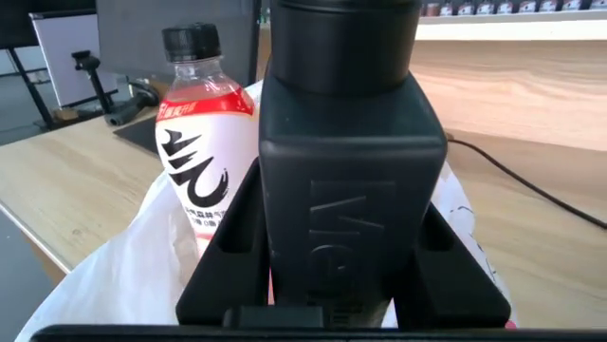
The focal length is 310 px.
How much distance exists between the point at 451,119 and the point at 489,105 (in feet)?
0.190

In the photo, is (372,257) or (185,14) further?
(185,14)

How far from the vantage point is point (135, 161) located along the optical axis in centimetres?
52.3

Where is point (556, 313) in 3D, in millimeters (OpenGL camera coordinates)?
(195, -108, -234)

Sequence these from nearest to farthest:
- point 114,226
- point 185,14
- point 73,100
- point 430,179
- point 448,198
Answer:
point 430,179
point 448,198
point 114,226
point 185,14
point 73,100

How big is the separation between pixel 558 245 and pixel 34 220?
1.926 ft

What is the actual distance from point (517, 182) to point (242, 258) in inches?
16.64

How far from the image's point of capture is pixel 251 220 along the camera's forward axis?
91 millimetres

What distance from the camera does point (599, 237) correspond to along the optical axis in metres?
0.297

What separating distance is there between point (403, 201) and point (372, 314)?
5.0 cm

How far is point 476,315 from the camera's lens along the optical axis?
0.064 metres

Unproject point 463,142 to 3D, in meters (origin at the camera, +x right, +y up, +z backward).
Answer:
(0.258, 0.044, -0.488)

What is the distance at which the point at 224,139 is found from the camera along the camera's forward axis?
0.170 metres

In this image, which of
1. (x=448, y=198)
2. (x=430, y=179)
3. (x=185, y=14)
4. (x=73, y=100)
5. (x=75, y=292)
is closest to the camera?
(x=430, y=179)

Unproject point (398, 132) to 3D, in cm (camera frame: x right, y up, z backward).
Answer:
(1.7, 0.7, -5.5)

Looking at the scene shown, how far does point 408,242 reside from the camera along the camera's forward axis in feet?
0.229

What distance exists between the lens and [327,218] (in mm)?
64

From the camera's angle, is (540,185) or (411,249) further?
(540,185)

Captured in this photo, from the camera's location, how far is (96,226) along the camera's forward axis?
0.373m

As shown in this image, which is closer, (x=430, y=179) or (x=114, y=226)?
(x=430, y=179)

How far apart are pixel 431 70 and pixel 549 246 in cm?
31.2

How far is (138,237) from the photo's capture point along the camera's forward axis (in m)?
0.242

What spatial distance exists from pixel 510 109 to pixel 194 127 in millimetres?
482
